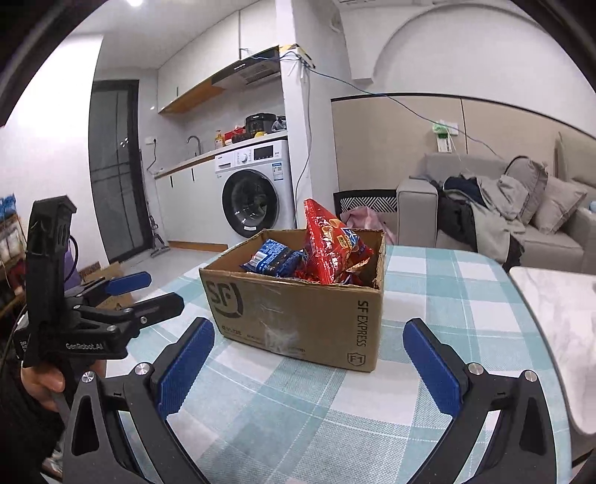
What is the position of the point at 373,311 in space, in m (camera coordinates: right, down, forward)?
(0.053, 0.045, 0.180)

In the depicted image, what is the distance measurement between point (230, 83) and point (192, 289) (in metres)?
2.239

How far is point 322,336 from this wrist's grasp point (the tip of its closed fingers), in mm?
93

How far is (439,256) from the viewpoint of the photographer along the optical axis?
46.0cm

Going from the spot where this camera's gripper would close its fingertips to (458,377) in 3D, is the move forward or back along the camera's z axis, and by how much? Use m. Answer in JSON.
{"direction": "back", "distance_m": 0.072}

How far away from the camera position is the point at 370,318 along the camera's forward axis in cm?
18.4

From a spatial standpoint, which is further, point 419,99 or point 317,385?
point 419,99

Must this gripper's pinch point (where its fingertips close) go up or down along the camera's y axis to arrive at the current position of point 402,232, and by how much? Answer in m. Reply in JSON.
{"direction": "up", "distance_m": 0.157}

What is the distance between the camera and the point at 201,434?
0.489 feet

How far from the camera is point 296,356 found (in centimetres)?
24.1

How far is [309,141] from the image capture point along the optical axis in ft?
4.364

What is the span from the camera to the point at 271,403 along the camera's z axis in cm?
19.0

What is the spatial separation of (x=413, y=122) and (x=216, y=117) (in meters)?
2.064

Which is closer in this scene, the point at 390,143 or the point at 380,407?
the point at 380,407

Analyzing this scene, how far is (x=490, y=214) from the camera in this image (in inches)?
33.07

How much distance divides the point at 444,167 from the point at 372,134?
0.623 metres

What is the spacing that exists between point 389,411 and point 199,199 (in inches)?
86.25

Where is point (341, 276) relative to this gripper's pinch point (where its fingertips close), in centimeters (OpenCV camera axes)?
(3.0, -1.9, 8.4)

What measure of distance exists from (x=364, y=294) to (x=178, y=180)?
7.911ft

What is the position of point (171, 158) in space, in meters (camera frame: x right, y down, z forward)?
(-1.713, -1.236, 2.281)

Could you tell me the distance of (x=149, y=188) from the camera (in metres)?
2.126

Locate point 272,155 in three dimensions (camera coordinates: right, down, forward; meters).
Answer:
(-0.239, -0.671, 1.386)

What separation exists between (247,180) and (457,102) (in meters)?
1.741

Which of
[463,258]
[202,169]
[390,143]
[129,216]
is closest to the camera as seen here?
[463,258]

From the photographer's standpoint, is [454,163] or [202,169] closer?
[454,163]

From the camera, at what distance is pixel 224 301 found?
25.0cm

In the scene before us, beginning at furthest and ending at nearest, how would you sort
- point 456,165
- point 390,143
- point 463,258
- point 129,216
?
point 129,216 > point 390,143 > point 456,165 > point 463,258
